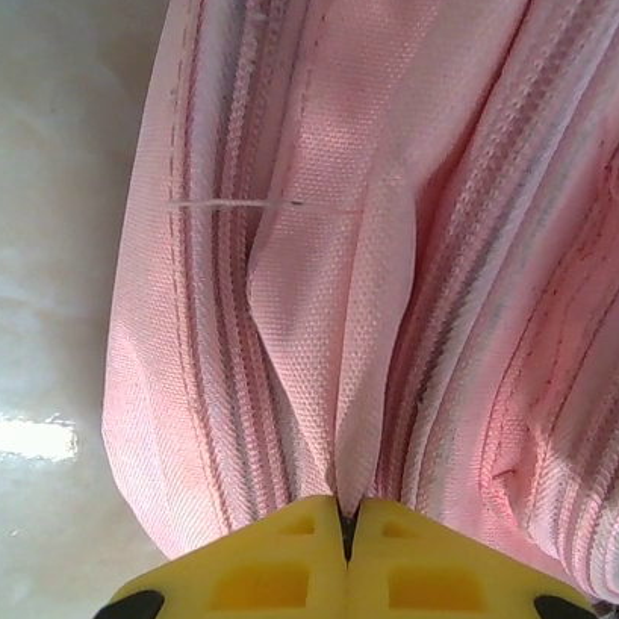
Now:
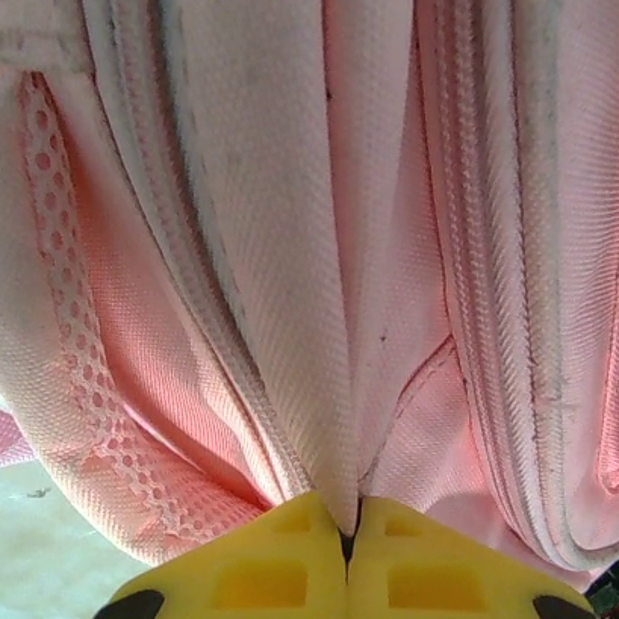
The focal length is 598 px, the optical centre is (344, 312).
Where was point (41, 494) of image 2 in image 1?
out of view
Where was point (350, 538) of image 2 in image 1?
on the gripper
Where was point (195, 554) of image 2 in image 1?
on the gripper
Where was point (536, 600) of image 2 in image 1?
on the gripper
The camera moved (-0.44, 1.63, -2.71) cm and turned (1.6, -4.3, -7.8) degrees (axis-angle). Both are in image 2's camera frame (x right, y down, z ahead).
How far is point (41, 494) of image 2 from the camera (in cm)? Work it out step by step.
In image 1: out of view, so can't triangulate
Estimated depth ≈ 20.0 cm
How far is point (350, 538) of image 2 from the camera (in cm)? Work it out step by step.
In image 1: it moves with the camera, so can't triangulate
Estimated depth ≈ 7.8 cm
